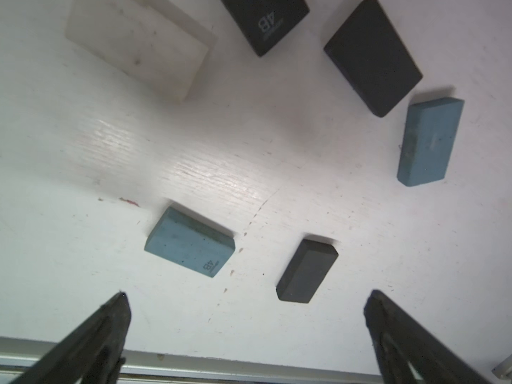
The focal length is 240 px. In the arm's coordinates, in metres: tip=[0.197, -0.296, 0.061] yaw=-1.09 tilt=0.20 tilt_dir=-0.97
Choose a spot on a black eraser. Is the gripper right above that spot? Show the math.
Black eraser: at (367, 51)
Where the gripper would land: (232, 220)
Error right in the image ≈ 0.061 m
Error up in the image ≈ 0.084 m
Image right, in the arm's axes = (cos(yaw), sin(yaw)) = (cos(-1.09), sin(-1.09)) = (0.462, -0.887)
Image up, in the arm's axes = (-sin(yaw), cos(yaw)) = (0.887, 0.462)
Move = error right × image right + error up × image up = 0.061 × (0.462, -0.887) + 0.084 × (0.887, 0.462) = (0.103, -0.015) m
New position = tip + move = (0.197, -0.296) + (0.103, -0.015) = (0.300, -0.311) m
Distance to move = √(0.103² + (-0.015)²) = 0.104 m
Lined up (within 0.02 m)? 0.104 ≥ 0.02, so no
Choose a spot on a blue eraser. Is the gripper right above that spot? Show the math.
Blue eraser: at (433, 117)
Where the gripper would land: (232, 220)
Error right in the image ≈ 0.106 m
Error up in the image ≈ 0.055 m
Image right, in the arm's axes = (cos(yaw), sin(yaw)) = (cos(-1.09), sin(-1.09)) = (0.462, -0.887)
Image up, in the arm's axes = (-sin(yaw), cos(yaw)) = (0.887, 0.462)
Move = error right × image right + error up × image up = 0.106 × (0.462, -0.887) + 0.055 × (0.887, 0.462) = (0.098, -0.069) m
New position = tip + move = (0.197, -0.296) + (0.098, -0.069) = (0.295, -0.365) m
Distance to move = √(0.098² + (-0.069)²) = 0.120 m
Lined up (within 0.02 m)? 0.120 ≥ 0.02, so no
